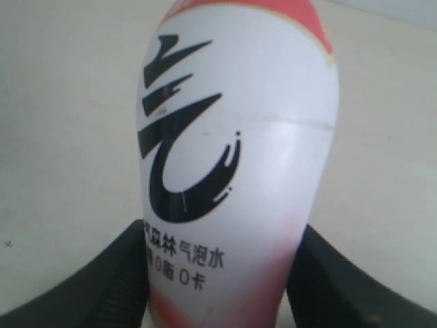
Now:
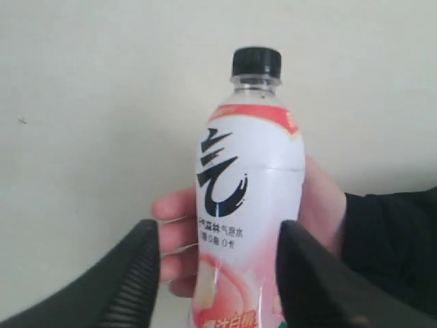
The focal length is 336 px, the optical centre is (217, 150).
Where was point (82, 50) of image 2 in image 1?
[71, 184]
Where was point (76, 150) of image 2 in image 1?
[53, 278]
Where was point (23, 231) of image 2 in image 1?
out of view
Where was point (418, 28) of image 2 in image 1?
[364, 207]
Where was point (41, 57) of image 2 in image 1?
[31, 185]
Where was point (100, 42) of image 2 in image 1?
[88, 177]
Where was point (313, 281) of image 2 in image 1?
on the gripper
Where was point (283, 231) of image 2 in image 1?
on the gripper
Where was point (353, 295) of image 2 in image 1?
on the gripper
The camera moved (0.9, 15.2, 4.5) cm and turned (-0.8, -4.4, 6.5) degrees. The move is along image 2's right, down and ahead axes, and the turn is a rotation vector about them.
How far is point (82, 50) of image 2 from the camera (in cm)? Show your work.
In image 1: (71, 184)
Lens distortion: small
Corrected for the turn = (71, 184) rotated by (0.8, 4.4, -6.5) degrees = (105, 193)
Parallax in y = 193 - 50 = 143 px
Pixels from centre = 193 - 150 = 43 px
Depth = (focal length * move down - pixels from centre * move ahead) / parallax = (336 * 15.2 - 43 * 4.5) / 143 = (5107.2 - 193.5) / 143 = 4913.7 / 143 = 34.4 cm
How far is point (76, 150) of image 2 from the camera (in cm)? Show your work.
In image 1: (53, 278)
Lens distortion: small
Corrected for the turn = (53, 278) rotated by (0.8, 4.4, -6.5) degrees = (99, 284)
Parallax in y = 284 - 150 = 134 px
Pixels from centre = 284 - 150 = 134 px
Depth = (focal length * move down - pixels from centre * move ahead) / parallax = (336 * 15.2 - 134 * 4.5) / 134 = (5107.2 - 603) / 134 = 4504.2 / 134 = 33.6 cm
